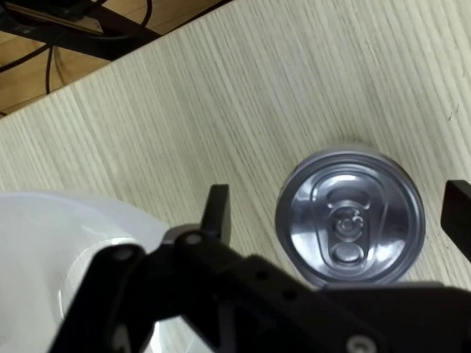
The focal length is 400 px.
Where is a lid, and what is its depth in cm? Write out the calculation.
Pixel: (349, 211)
Edges: (275, 217), (423, 212)
Size in the image = √((423 − 275)² + (217 − 212)²) = 148 px
Physical size ≈ 5.4 cm
Distance from the camera = focal length × physical size / size in the image = 400 × 5.4 / 148 = 14.6 cm
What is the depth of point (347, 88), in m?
0.24
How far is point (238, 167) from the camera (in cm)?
26.1
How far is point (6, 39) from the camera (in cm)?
113.1
